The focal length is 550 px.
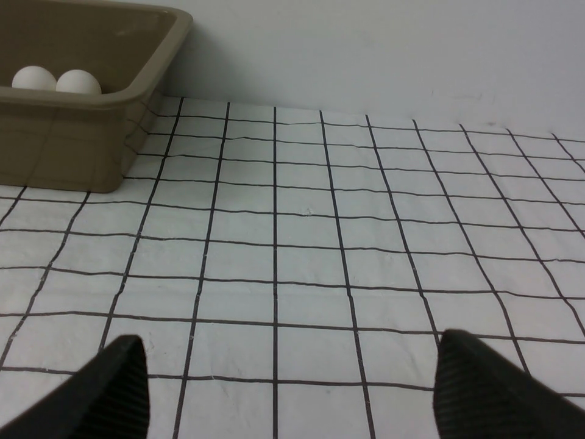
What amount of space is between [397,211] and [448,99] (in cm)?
20.2

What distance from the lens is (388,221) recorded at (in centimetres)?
43.9

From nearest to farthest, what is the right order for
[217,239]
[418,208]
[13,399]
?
[13,399] → [217,239] → [418,208]

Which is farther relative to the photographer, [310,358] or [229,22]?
[229,22]

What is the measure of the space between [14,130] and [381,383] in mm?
299

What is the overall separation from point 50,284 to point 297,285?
15.6 centimetres

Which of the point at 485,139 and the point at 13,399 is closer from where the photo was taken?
the point at 13,399

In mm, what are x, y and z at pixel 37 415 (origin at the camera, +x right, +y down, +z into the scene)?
(-38, 29, 81)

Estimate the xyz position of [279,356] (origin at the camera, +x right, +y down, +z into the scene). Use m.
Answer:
(-0.007, 0.078, 0.312)

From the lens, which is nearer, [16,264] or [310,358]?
[310,358]

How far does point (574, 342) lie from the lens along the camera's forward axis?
1.137ft

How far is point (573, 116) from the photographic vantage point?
0.599 metres

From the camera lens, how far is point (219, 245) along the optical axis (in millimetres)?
392

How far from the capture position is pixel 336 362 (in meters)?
0.313

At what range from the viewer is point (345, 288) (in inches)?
14.40

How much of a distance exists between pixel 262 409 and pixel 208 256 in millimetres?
129

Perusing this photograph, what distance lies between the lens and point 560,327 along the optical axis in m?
0.357

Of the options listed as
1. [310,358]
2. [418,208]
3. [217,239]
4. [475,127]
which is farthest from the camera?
[475,127]

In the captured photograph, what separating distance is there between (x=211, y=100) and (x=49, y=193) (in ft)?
0.756

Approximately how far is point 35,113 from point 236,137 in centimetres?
20.0

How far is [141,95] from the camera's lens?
1.233ft

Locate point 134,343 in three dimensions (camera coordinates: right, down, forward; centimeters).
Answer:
(-3.1, 2.4, 10.7)

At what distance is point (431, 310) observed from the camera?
14.06 inches
